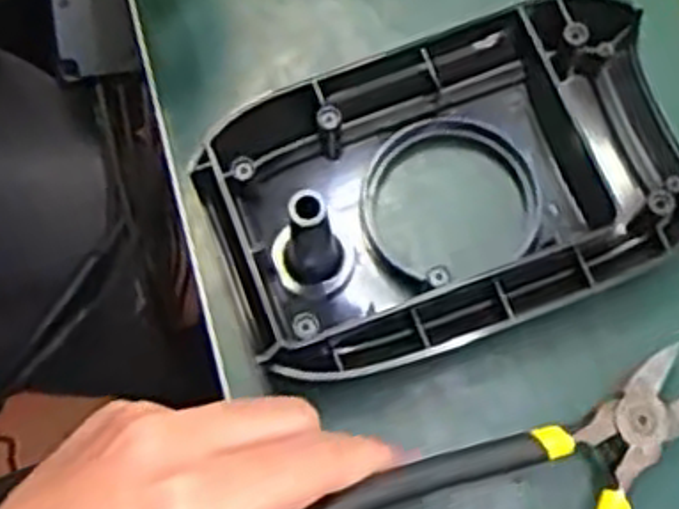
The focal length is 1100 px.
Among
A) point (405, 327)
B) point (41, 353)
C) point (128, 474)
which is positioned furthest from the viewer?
point (41, 353)

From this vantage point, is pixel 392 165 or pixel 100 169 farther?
pixel 100 169

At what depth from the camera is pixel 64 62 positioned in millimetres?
563

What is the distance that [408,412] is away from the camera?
1.206 ft

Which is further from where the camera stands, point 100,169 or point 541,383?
point 100,169

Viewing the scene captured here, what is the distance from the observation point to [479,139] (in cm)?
38.6

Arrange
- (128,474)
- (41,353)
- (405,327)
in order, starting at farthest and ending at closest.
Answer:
(41,353) > (405,327) > (128,474)

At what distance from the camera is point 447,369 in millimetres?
370

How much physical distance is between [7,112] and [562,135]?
13.76 inches

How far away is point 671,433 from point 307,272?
0.125 m

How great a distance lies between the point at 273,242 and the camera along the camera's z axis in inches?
14.92

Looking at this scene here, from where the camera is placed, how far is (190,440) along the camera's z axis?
30.9cm

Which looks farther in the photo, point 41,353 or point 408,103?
point 41,353

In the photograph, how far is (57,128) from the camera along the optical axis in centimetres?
60.1

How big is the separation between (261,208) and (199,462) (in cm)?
10.5

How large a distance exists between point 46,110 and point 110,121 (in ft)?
0.176

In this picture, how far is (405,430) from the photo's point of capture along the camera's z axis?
1.202ft

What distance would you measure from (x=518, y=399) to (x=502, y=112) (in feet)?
0.325

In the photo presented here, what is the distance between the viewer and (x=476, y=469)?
1.108ft

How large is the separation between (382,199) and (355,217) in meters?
0.012

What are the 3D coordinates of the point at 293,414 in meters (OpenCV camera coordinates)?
(-0.014, 0.048, 0.332)

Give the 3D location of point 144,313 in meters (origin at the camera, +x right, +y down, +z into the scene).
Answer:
(-0.099, 0.030, 0.555)

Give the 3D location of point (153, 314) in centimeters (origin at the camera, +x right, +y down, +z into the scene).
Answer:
(-9.4, 3.0, 55.5)
